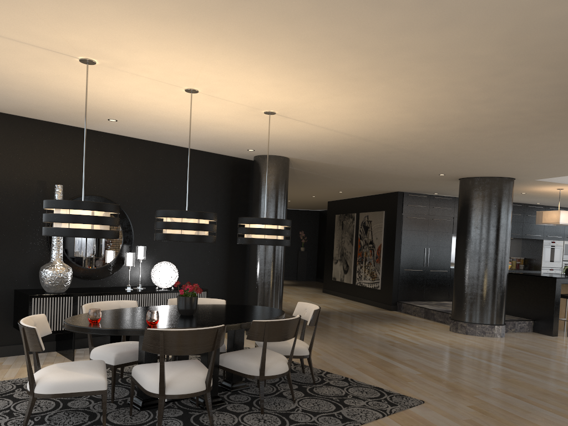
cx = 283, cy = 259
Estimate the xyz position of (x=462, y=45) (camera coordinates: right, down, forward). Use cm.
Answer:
(111, -134, 305)

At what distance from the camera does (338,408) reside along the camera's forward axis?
170 inches

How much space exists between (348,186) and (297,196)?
3.08 meters

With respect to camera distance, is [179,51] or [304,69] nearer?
[179,51]

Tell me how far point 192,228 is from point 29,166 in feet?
9.18

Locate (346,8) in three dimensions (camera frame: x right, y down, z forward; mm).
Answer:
(341, -1362, 2653)

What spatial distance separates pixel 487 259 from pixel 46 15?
747 cm

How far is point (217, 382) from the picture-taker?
4.26 metres

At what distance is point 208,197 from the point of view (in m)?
7.29

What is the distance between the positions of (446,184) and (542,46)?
6.74m

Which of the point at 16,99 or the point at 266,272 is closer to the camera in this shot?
the point at 16,99

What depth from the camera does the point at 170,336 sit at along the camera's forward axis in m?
3.44

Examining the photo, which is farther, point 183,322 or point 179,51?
point 183,322

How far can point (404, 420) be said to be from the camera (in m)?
4.15

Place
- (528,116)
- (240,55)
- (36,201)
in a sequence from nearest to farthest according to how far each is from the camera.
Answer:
(240,55)
(528,116)
(36,201)

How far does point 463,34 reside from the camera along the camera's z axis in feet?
9.50

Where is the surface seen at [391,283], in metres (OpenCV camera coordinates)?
(2.48, 0.55, 11.25)

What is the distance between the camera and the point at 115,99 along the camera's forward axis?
4.66 metres

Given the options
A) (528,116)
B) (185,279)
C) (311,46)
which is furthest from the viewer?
(185,279)

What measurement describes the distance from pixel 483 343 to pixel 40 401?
21.1 ft

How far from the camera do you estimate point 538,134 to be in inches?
206

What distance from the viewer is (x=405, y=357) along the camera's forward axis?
257 inches

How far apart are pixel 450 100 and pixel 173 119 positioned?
289 centimetres
